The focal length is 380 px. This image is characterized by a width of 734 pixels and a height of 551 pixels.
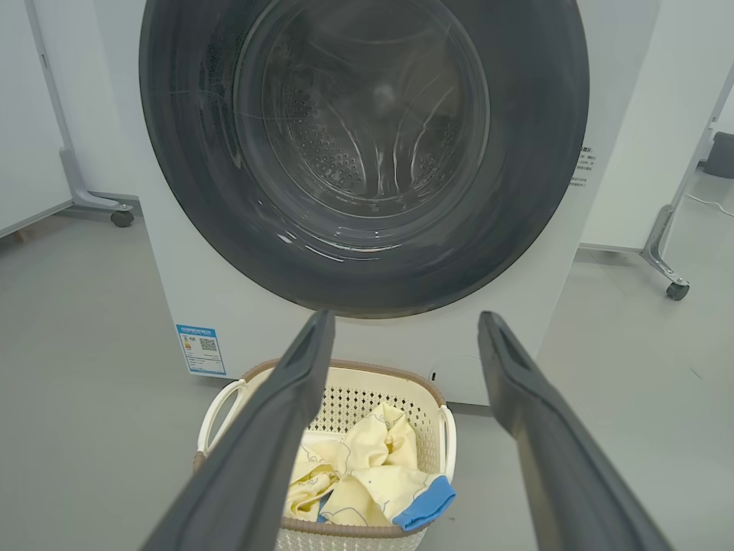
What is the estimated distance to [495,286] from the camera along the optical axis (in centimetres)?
51.5

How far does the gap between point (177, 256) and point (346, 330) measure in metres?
0.264

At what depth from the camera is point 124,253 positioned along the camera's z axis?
1110 mm

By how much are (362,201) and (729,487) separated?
0.744m

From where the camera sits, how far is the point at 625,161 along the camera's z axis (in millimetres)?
1019

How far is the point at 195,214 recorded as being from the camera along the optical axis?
19.14 inches

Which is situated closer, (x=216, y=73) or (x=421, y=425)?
(x=216, y=73)

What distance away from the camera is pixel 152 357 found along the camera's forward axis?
0.763 m

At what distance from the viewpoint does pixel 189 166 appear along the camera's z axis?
1.499 feet

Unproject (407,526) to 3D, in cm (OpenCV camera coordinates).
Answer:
(3.9, 24.2, 35.9)

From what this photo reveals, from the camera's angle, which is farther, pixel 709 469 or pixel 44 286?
pixel 44 286

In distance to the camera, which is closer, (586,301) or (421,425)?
(421,425)

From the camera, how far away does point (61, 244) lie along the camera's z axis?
1150mm

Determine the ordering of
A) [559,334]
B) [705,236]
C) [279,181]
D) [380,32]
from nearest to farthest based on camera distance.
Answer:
[380,32] < [279,181] < [559,334] < [705,236]

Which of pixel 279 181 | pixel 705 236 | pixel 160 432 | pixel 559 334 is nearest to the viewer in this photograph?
pixel 279 181

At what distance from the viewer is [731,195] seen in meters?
2.102

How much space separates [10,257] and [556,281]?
137.1 cm

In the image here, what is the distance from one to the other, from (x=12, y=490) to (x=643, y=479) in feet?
3.048

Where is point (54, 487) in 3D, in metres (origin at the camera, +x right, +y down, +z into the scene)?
(-0.432, 0.294, 0.544)

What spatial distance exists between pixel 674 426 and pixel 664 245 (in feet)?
2.578

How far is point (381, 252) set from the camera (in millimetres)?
499

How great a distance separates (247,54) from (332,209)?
205mm

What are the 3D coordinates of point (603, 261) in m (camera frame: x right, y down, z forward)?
(0.808, -0.046, 1.211)
